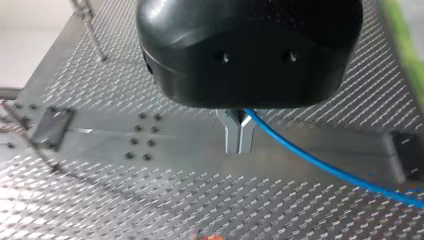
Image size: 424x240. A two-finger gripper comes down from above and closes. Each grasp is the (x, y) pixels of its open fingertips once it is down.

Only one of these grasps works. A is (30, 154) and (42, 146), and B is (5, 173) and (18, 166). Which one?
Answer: A

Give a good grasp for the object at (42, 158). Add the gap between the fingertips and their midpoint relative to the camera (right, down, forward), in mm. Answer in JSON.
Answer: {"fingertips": [[26, 154], [42, 143]], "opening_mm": 29, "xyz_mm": [-288, 31, 487]}

